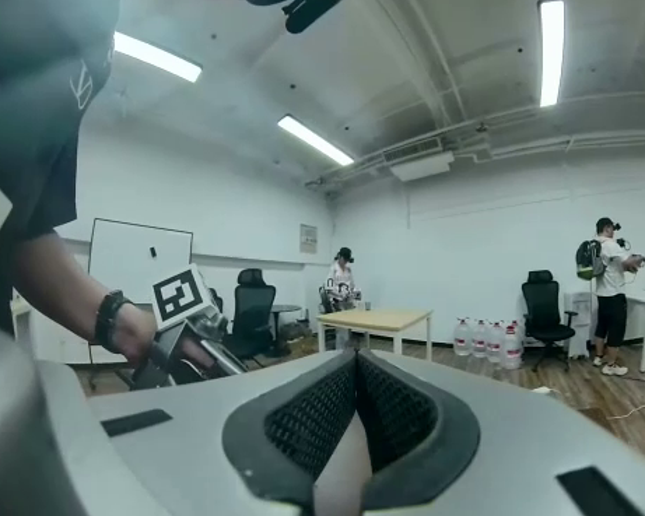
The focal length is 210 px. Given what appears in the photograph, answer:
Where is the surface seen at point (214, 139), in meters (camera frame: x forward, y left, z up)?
(2.965, 1.764, 1.839)

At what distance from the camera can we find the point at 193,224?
9.338ft

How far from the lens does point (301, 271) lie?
4.244 metres

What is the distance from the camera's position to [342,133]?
3100mm

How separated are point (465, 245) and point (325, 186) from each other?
3073 mm

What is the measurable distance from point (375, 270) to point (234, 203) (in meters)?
2.764

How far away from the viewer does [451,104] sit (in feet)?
7.329

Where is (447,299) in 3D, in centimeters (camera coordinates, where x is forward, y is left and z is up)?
(297.5, -197.2, -70.1)

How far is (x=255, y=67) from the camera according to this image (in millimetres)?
1931

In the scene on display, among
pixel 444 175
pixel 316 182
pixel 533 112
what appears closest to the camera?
pixel 533 112

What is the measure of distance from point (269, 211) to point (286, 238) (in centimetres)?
57.9

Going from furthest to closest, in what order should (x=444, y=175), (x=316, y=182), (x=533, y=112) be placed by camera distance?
(x=316, y=182), (x=444, y=175), (x=533, y=112)

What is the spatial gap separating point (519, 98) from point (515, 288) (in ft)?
9.541

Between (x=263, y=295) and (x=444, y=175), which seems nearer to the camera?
(x=263, y=295)

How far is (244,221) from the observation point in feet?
11.123

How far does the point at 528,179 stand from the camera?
212.9 centimetres

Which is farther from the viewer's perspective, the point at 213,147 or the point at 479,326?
the point at 213,147

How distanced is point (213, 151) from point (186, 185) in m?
0.695

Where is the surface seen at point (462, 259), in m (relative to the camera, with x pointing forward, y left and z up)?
(2.844, -2.176, -0.039)

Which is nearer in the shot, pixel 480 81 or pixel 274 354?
pixel 480 81

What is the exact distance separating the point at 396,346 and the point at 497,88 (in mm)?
3594

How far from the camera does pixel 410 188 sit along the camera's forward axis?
356.5 cm

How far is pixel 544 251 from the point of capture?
1.959 m
